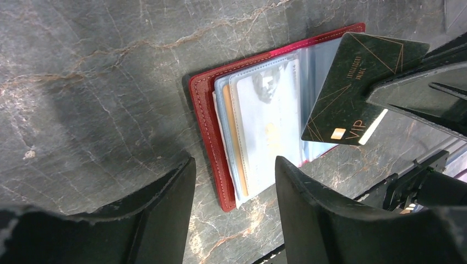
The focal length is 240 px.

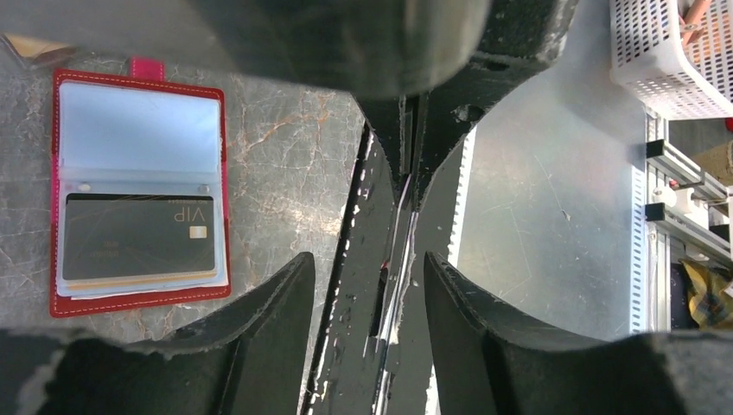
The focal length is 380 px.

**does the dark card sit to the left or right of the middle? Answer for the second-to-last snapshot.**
right

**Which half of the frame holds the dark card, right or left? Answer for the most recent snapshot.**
left

